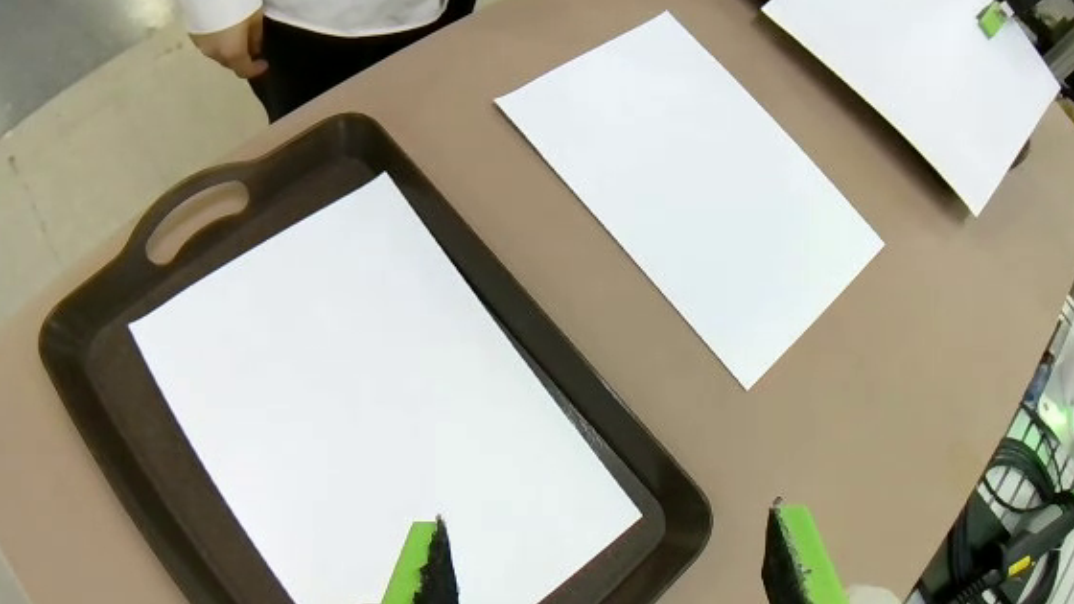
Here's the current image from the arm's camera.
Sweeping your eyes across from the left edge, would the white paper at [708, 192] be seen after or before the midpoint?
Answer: after
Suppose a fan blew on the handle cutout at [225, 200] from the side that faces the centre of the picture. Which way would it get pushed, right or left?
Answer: left
